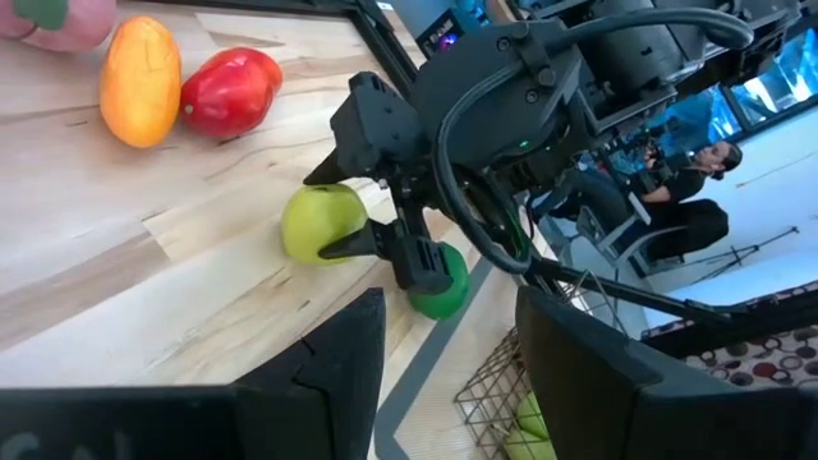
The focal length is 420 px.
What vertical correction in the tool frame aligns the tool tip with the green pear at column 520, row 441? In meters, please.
Down: 0.32 m.
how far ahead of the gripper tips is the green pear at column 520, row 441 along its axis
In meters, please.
0.26 m.
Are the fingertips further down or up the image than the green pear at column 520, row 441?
Up.
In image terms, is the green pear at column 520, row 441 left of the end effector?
No.
